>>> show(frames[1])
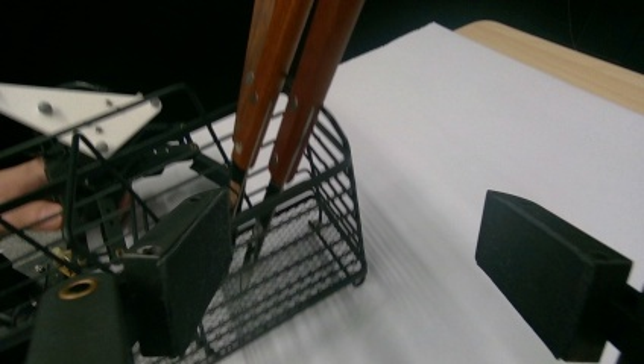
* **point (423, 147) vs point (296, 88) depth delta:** 189 mm
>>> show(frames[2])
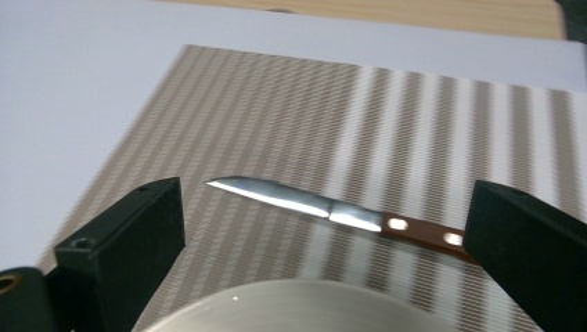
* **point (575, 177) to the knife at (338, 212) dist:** 130 mm
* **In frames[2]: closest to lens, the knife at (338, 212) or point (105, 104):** The knife at (338, 212)
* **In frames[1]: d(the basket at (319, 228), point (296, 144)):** 138 mm
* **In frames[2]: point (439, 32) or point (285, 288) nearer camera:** Point (285, 288)
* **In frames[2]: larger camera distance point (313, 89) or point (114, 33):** Point (114, 33)
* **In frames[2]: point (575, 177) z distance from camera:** 162 mm
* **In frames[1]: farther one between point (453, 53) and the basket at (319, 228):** Point (453, 53)
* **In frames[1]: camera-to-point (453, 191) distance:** 278 mm
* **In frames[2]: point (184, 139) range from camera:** 205 mm
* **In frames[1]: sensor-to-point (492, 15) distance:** 1286 mm
